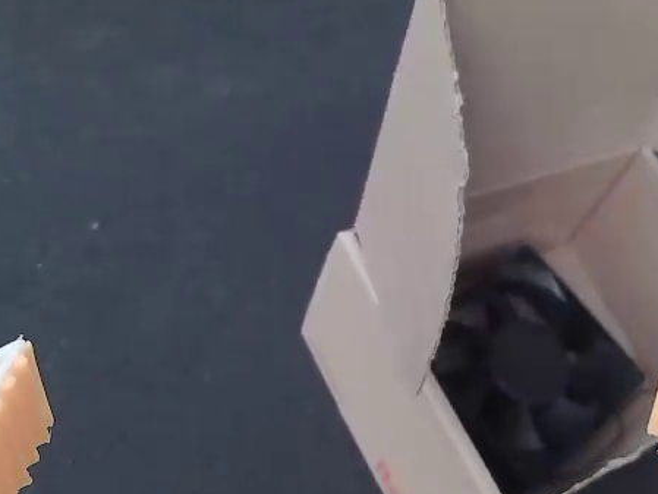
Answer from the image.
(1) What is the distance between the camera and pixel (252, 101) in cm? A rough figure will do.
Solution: around 46 centimetres
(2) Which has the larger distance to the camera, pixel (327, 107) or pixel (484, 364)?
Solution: pixel (327, 107)
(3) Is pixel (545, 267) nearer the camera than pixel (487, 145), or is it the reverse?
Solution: pixel (487, 145)
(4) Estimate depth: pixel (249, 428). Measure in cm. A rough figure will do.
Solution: around 35 centimetres
